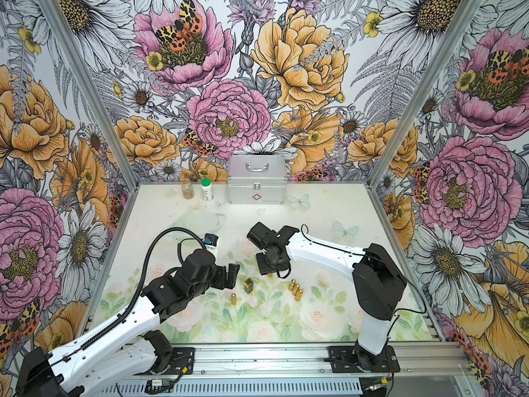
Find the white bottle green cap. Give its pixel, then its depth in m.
(206, 187), 1.119 m
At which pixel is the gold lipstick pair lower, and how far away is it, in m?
(297, 293), 0.847 m
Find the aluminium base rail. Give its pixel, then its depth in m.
(267, 370), 0.748 m
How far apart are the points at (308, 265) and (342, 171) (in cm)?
54.3
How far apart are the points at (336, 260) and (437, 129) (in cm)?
69.3
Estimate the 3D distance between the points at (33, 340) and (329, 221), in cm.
107.0
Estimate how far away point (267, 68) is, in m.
0.88
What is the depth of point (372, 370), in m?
0.67
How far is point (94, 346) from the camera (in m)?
0.45
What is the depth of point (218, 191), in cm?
122.2
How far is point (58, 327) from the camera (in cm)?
76.6
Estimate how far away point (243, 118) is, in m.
1.01
